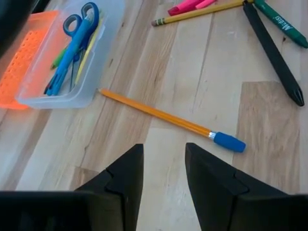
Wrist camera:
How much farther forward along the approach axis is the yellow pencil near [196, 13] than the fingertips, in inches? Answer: 8.0 in.
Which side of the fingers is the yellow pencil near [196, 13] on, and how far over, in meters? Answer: Right 0.055 m.
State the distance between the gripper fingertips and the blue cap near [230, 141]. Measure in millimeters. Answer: 90 mm.
